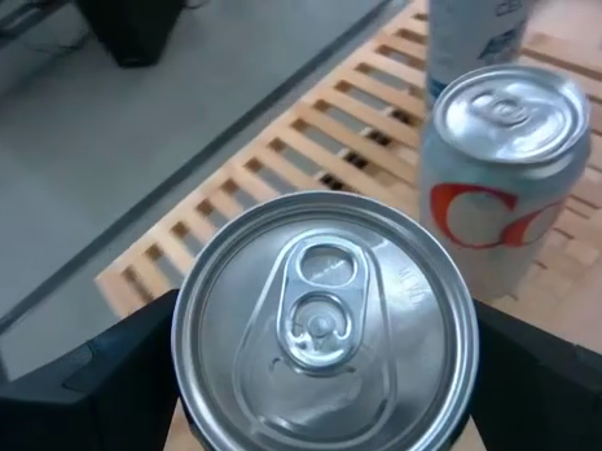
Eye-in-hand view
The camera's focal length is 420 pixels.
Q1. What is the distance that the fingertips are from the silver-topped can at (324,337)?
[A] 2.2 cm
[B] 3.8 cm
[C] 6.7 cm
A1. [B]

